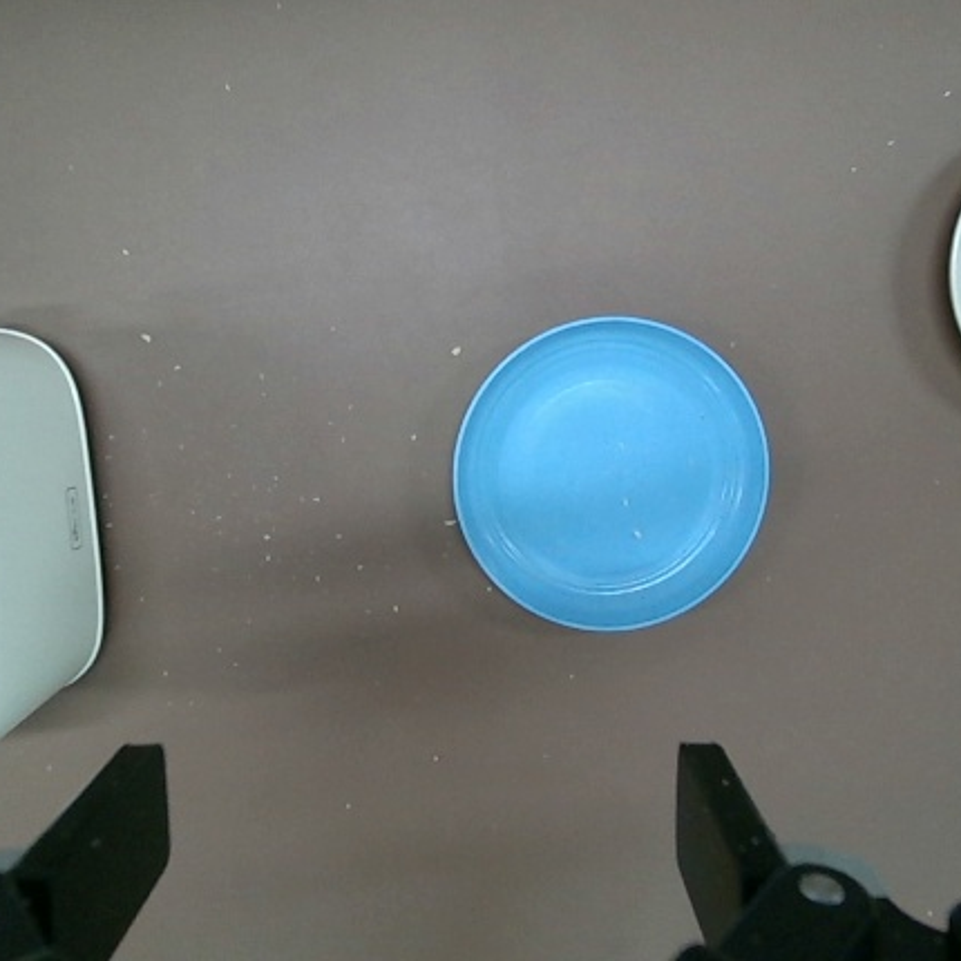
The blue plate has a width of 19.8cm.
The estimated depth of the blue plate from the camera is 55.8cm.
